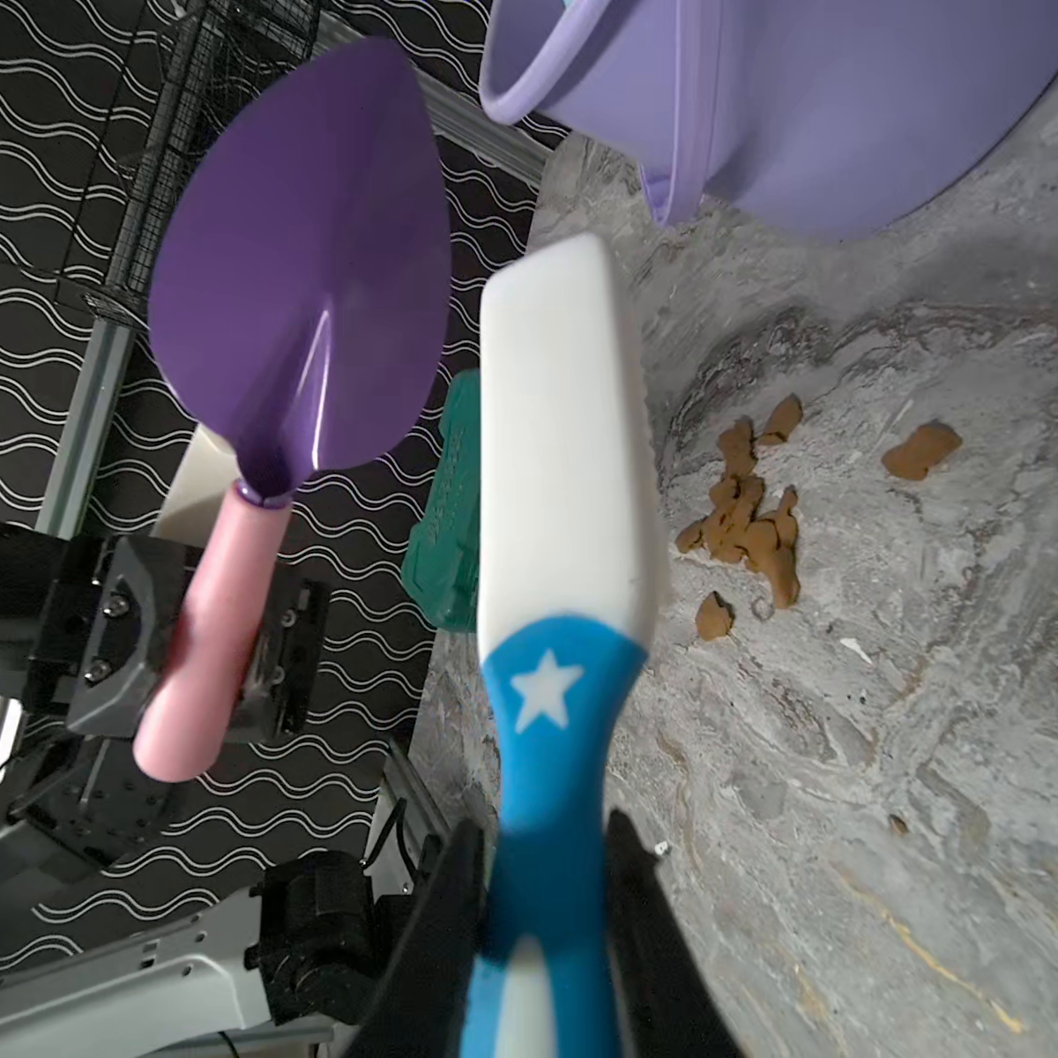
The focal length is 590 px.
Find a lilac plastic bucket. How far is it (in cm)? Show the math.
Position in the image: (820, 112)
Endpoints: (493, 119), (1019, 119)
Size in the image = 1019 - 493 = 526 px
True size ≈ 20.4 cm
Distance = focal length · true size / size in the image = 590 · 20.4 / 526 = 22.9 cm
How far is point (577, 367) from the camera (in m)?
0.119
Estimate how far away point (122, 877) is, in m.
0.618
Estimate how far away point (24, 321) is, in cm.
56.0
